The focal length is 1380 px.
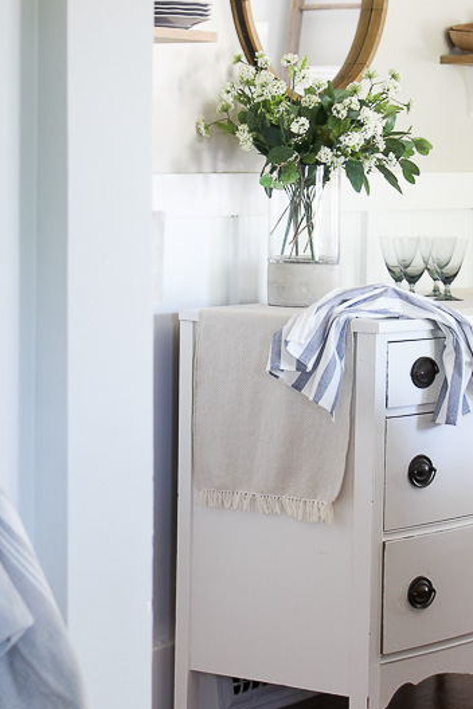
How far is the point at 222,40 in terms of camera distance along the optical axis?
3.14m

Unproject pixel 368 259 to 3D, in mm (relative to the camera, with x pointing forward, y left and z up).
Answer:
(3516, -338, 242)

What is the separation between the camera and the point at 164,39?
277 centimetres

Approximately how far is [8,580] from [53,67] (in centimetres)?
57

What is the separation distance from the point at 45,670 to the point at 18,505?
8.8 inches

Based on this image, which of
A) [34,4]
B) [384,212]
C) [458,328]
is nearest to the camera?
[34,4]

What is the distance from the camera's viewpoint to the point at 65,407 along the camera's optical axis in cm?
160

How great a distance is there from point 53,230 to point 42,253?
33 millimetres

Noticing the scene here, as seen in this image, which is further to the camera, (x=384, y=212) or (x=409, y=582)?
(x=384, y=212)

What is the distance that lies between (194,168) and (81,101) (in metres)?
1.56

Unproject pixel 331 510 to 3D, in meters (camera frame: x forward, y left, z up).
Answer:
(2.85, -0.19, -0.32)

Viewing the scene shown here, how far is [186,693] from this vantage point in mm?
3084

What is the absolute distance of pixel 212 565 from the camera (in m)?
3.05

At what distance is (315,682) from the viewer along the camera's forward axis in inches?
115

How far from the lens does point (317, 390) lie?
2781mm

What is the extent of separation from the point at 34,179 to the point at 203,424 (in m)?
1.47

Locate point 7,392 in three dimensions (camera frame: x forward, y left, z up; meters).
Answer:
(1.60, 0.26, -0.04)

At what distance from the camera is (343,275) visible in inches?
137

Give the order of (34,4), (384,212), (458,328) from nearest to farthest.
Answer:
1. (34,4)
2. (458,328)
3. (384,212)

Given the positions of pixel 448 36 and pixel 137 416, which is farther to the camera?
pixel 448 36

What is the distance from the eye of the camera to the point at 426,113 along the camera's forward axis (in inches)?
144

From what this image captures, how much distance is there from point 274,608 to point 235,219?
90cm

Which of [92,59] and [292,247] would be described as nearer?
[92,59]
